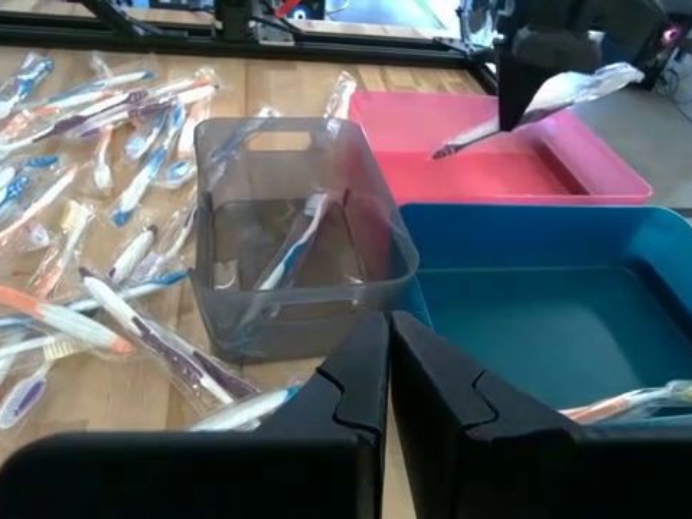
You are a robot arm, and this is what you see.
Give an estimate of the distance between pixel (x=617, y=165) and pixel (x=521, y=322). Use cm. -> around 21 cm
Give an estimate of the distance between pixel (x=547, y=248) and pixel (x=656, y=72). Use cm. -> around 344 cm
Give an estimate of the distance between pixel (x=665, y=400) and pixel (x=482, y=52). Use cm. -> around 59 cm
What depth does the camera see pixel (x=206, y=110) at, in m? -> around 0.55 m
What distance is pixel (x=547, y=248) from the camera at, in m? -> around 0.41 m
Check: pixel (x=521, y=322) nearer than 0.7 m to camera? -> yep
